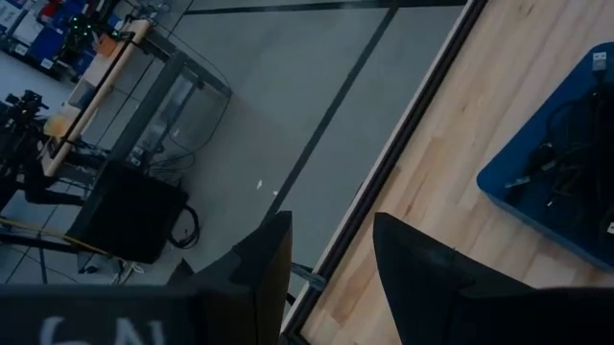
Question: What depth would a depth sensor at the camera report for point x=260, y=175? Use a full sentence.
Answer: From the lens, point x=260, y=175 is about 2.15 metres away.

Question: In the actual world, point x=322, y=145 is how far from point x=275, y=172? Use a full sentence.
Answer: The distance separating point x=322, y=145 and point x=275, y=172 is roughly 0.38 metres.

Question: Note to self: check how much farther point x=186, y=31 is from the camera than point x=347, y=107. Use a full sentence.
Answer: Compared with point x=347, y=107, point x=186, y=31 is farther from the lens by 2.16 metres.

